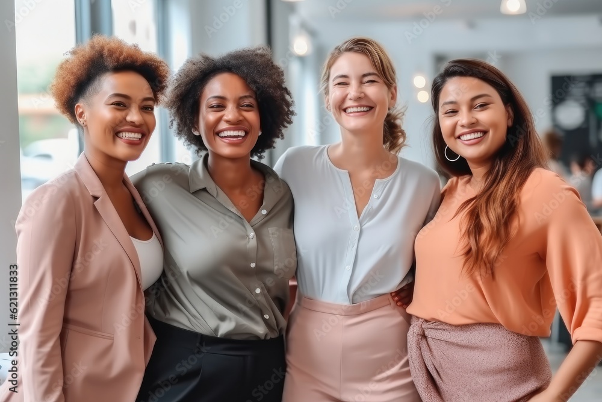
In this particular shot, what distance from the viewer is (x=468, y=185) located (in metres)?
2.08

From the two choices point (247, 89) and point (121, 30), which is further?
point (121, 30)

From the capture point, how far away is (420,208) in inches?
84.4

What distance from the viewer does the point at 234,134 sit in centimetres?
204

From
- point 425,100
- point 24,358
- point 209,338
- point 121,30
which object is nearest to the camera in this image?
point 24,358

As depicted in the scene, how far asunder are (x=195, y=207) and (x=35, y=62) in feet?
4.16

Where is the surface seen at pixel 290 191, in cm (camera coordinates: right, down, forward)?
(-4, -3, 222)

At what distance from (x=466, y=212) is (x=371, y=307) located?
464 millimetres

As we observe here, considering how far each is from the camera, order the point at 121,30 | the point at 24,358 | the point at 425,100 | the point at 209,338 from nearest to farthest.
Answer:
the point at 24,358 < the point at 209,338 < the point at 121,30 < the point at 425,100

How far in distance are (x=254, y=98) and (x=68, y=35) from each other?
143 centimetres

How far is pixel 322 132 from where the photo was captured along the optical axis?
24.5 ft

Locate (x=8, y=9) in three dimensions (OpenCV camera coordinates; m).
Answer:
(-1.01, -0.66, 2.00)

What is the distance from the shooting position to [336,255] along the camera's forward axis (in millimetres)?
2072

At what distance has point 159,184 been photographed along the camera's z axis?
2066 mm

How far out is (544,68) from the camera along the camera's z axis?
7000 mm

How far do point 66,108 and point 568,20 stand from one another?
21.8 feet

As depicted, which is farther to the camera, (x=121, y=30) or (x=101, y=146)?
(x=121, y=30)

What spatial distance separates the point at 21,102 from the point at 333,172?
1394 mm

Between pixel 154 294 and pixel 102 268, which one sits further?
pixel 154 294

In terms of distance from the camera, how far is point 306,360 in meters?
2.05

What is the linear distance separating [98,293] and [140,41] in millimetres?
2625

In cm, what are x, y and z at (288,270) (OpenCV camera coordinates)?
(-4, 25, 205)

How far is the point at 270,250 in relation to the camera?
6.61 ft
